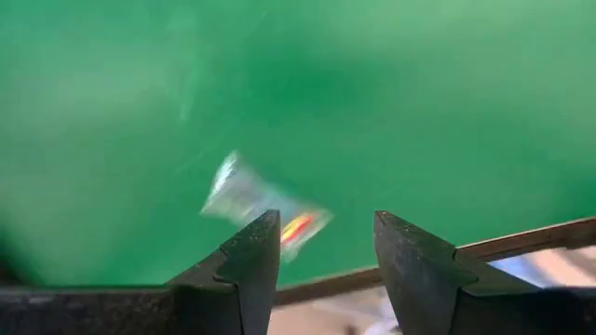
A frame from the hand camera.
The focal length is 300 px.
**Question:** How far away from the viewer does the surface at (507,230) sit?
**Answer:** 22.3 cm.

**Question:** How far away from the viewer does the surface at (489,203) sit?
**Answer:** 21.0 cm.

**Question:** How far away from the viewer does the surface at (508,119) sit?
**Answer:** 18.2 cm.

